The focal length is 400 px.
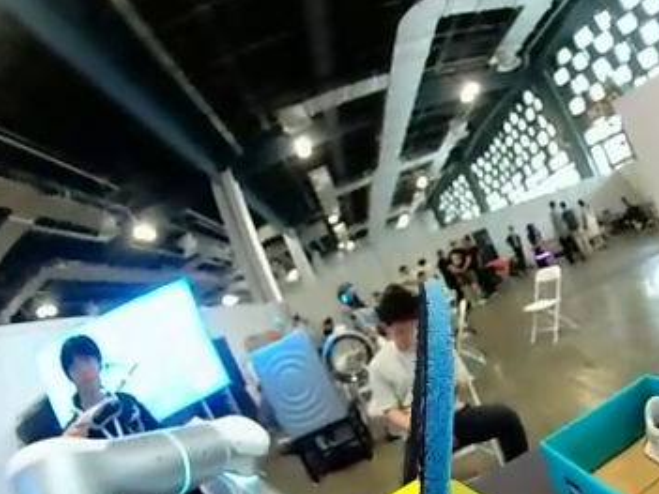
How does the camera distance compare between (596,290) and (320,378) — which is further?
(596,290)

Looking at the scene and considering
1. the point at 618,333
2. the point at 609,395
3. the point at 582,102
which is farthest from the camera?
the point at 582,102

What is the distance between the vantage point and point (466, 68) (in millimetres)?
6590

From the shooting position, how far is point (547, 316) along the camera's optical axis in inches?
173.17

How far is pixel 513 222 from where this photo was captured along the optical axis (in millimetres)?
7010

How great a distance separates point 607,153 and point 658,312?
423.7 centimetres

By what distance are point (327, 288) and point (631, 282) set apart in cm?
503.3

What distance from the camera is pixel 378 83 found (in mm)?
6270

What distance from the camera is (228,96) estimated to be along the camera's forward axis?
564.0 cm

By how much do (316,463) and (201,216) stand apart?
16.759ft

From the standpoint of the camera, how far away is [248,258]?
21.851 ft

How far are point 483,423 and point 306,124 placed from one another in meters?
5.971

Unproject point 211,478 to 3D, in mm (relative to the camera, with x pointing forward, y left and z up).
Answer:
(545, 215, -350)

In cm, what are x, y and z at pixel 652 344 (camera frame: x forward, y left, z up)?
(233.3, -257.4, -68.0)

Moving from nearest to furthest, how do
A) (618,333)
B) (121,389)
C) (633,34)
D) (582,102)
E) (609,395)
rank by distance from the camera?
1. (121,389)
2. (609,395)
3. (618,333)
4. (633,34)
5. (582,102)

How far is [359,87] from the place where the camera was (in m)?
6.284

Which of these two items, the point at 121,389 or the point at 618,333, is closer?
the point at 121,389

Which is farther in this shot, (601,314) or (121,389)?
(601,314)

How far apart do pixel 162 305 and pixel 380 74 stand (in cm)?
545.8

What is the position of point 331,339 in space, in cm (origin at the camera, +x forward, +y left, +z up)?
(332.8, -0.8, -77.8)

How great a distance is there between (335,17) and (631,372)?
540.0 centimetres

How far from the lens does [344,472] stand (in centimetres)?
310.3

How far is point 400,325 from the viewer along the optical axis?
5.916 feet
